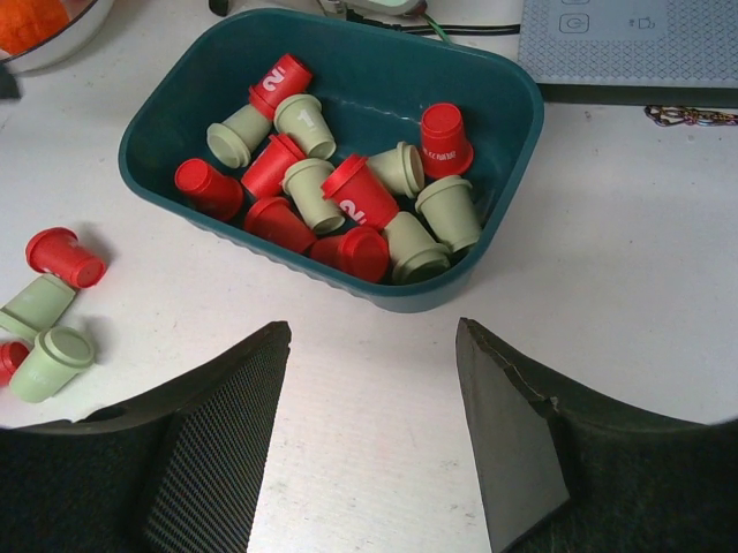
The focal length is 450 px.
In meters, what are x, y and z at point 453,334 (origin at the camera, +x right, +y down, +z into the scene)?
(0.048, 0.033, 0.269)

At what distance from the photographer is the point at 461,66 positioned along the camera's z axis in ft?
0.90

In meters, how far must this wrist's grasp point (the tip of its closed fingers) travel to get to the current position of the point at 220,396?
0.07

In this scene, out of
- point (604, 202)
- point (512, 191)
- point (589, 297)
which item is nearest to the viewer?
point (512, 191)

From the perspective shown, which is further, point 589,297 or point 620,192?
point 620,192

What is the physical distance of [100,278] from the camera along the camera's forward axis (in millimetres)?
331

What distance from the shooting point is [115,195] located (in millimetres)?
361

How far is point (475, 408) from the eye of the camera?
0.399ft

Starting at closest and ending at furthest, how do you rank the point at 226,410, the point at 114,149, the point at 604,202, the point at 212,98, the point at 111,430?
1. the point at 111,430
2. the point at 226,410
3. the point at 604,202
4. the point at 212,98
5. the point at 114,149

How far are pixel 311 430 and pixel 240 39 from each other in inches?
10.92

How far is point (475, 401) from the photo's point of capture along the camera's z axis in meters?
0.12

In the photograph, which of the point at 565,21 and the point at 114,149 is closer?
the point at 565,21

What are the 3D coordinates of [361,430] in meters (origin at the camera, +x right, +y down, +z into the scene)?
(-0.006, 0.086, 0.257)

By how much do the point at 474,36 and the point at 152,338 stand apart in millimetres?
333

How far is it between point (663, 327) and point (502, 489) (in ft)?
0.67

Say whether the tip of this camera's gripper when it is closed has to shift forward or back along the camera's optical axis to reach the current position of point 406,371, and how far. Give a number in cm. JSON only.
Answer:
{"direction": "forward", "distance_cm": 11.6}

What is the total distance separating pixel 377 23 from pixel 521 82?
164mm

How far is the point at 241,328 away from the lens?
0.967ft

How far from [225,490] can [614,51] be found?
1.013 ft

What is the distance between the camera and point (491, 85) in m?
0.27

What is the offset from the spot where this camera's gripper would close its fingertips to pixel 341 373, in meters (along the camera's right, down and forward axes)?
(-0.013, 0.039, 0.122)

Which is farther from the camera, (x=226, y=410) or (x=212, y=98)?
(x=212, y=98)

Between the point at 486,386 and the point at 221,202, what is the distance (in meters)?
0.25

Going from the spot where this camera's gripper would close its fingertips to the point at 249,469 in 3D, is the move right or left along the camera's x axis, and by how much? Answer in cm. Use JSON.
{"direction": "left", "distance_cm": 2.4}

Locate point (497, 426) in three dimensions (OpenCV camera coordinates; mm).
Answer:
(28, 33, 100)

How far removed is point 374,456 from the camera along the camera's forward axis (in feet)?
0.82

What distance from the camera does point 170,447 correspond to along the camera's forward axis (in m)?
0.07
